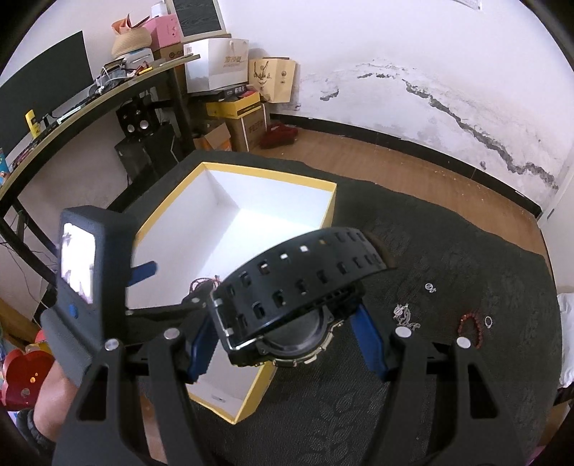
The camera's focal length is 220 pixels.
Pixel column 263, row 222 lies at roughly 39.5 cm from the camera.
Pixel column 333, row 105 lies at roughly 135.1 cm from the camera.
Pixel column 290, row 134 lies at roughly 142.0 cm from the camera.
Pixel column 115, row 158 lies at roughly 95.0 cm from the camera.
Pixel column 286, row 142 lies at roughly 144.9 cm from the camera.
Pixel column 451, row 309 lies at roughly 26.7 cm from the camera.
